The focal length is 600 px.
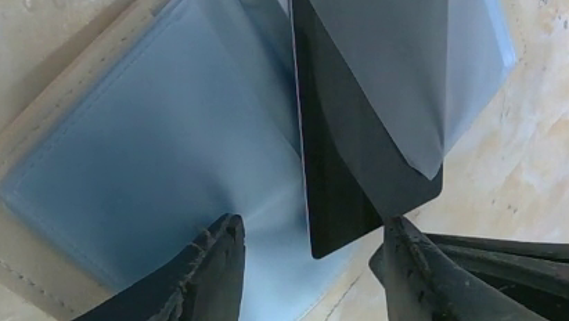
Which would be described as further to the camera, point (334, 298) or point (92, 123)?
point (334, 298)

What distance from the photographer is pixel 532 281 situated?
136 millimetres

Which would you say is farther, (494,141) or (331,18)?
(494,141)

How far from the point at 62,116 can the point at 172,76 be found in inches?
0.94

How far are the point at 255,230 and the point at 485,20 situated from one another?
0.320ft

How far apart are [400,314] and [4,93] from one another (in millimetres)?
87

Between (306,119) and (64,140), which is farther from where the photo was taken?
(306,119)

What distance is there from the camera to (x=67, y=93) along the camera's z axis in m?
0.12

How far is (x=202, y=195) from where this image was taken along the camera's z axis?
5.72 inches

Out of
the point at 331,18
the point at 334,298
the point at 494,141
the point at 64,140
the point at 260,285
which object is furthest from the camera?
the point at 494,141

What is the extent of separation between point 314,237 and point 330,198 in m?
0.01

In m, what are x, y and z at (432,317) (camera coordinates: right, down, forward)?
(0.021, 0.022, 0.084)

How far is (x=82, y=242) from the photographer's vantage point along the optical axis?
0.13 meters

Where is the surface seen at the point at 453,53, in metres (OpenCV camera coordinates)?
(0.051, -0.032, 0.177)

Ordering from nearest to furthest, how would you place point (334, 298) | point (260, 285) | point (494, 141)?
point (260, 285), point (334, 298), point (494, 141)

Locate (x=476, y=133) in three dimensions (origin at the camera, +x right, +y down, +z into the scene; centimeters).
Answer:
(6.9, -1.0, 21.1)

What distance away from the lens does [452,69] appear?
17.8 centimetres

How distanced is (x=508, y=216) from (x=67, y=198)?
0.588 feet

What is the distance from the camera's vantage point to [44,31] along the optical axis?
0.384ft

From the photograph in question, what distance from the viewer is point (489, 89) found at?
0.653 ft

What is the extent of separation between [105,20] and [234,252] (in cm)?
5.6

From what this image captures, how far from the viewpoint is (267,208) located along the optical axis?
15.9cm

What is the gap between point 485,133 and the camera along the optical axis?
213 mm
